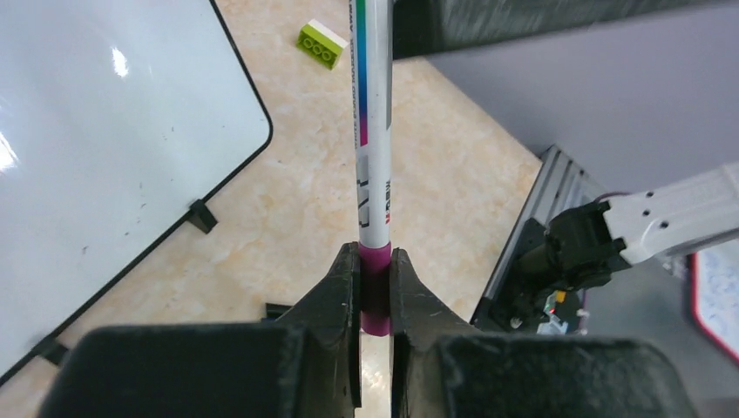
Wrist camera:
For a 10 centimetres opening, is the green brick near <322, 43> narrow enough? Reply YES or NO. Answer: YES
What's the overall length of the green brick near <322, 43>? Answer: 6.6 centimetres
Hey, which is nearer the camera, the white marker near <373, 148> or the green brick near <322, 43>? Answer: the white marker
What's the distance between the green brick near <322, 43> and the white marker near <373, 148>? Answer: 49.9 centimetres
